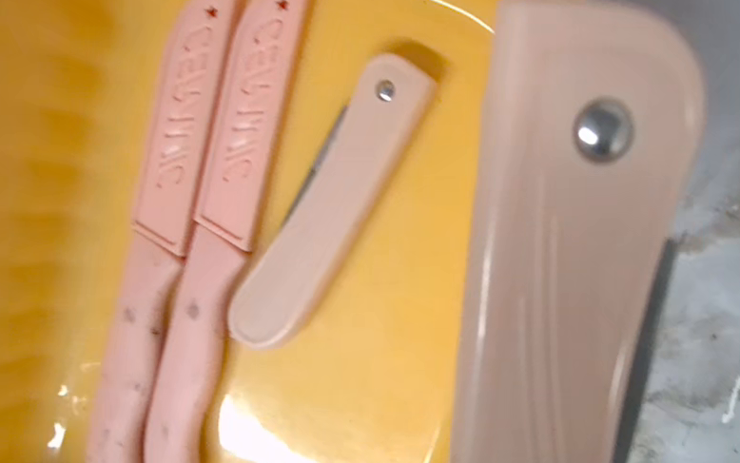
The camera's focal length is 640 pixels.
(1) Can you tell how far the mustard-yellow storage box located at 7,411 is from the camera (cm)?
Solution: 22.9
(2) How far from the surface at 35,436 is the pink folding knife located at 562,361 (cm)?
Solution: 22.4
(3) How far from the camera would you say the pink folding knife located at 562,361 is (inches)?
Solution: 2.5
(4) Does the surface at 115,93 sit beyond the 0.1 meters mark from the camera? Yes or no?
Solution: yes
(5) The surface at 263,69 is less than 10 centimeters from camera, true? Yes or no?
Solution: no
